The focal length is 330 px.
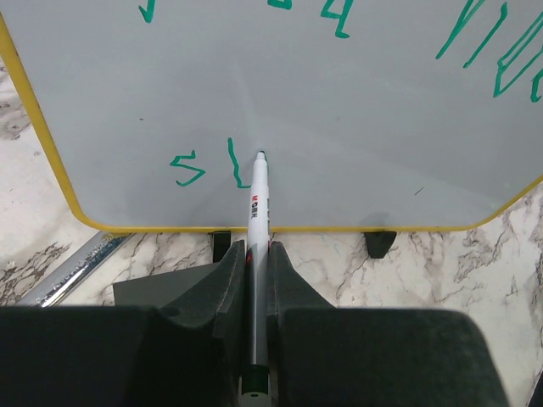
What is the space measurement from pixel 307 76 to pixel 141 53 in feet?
0.248

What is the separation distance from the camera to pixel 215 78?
0.508 feet

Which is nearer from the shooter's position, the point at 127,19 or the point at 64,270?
the point at 127,19

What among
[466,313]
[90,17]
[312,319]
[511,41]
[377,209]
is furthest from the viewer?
[466,313]

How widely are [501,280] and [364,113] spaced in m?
0.266

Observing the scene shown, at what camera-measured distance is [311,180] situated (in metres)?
0.226

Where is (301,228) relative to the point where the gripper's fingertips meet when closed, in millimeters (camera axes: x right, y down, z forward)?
(29, -2, 125)

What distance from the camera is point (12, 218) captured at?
0.245 meters

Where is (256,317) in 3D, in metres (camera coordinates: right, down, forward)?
(-0.006, 0.035, 0.105)

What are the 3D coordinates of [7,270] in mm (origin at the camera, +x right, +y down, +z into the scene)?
(-190, 45, 234)

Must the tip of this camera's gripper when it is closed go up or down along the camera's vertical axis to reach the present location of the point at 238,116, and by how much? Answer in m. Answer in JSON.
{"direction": "up", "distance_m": 0.067}

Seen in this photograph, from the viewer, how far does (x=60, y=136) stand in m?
0.169

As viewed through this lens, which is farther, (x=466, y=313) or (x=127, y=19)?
(x=466, y=313)

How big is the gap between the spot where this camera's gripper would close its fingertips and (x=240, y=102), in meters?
0.075

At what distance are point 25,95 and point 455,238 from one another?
1.181ft

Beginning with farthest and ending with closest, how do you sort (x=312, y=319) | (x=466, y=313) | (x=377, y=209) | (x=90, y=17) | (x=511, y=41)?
(x=466, y=313) → (x=377, y=209) → (x=511, y=41) → (x=90, y=17) → (x=312, y=319)

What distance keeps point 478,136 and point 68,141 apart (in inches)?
9.58

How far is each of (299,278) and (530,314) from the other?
347 millimetres

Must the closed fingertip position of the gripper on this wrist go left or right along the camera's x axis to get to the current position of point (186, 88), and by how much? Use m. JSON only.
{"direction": "left", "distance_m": 0.035}

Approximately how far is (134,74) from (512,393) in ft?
1.276

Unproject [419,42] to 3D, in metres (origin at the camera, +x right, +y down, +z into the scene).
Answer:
(0.068, -0.077, 0.154)

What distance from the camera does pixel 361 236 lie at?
1.020 ft

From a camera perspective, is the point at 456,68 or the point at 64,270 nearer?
the point at 456,68

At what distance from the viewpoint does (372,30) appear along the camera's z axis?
14.6 cm

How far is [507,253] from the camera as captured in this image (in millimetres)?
346

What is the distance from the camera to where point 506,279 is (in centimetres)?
33.5

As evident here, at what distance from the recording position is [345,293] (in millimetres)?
289
